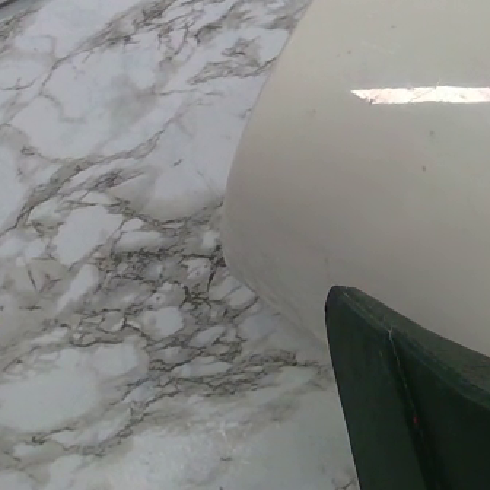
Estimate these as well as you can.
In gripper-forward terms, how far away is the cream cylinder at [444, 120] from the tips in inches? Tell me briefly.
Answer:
Roughly 2.3in.
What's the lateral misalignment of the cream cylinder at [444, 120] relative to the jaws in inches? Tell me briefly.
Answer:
Something like 3.5in to the right.
